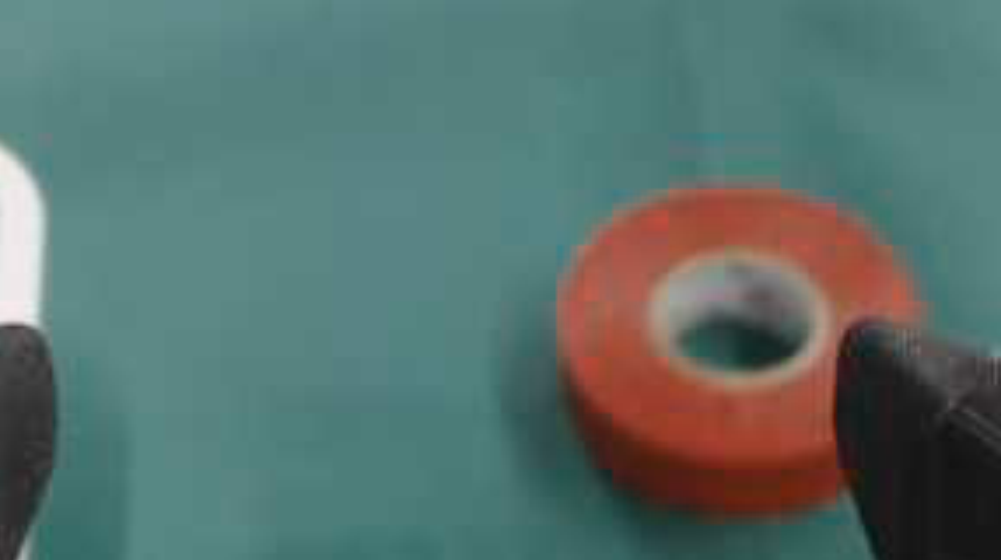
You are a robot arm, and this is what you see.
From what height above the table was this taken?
It's 37.5 cm up.
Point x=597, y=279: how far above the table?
Its height is 1.7 cm.
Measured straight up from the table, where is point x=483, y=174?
It's 0.0 cm up.
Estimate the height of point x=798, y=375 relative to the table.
Its height is 1.9 cm.
